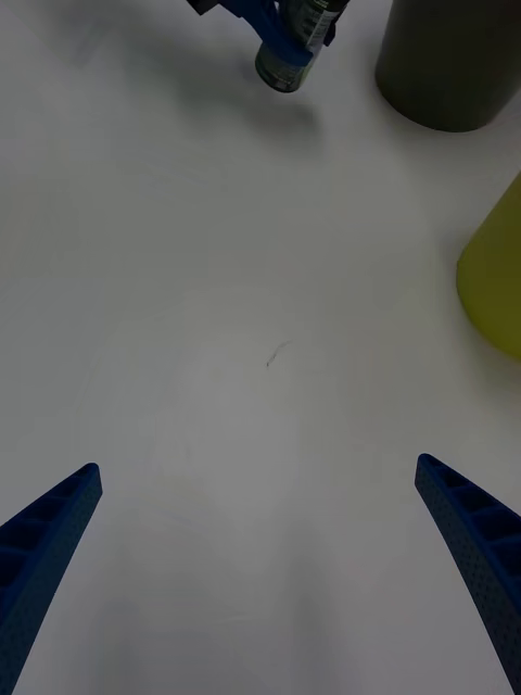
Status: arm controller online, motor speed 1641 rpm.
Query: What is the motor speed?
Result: The motor speed is 1641 rpm.
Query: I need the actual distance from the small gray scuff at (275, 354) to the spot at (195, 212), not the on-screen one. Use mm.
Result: 155 millimetres
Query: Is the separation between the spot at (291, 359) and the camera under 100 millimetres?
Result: no
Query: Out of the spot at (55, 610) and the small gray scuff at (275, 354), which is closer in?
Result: the spot at (55, 610)
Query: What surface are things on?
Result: They are on a smooth, whitish surface.
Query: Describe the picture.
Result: A pale surface is seen between two blue gripper fingers, with a yellow-green container and a dark gray one at the right and another blue gripper holding a small can-like object at the top.
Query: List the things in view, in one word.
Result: Containers
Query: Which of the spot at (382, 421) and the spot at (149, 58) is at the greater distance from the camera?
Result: the spot at (149, 58)
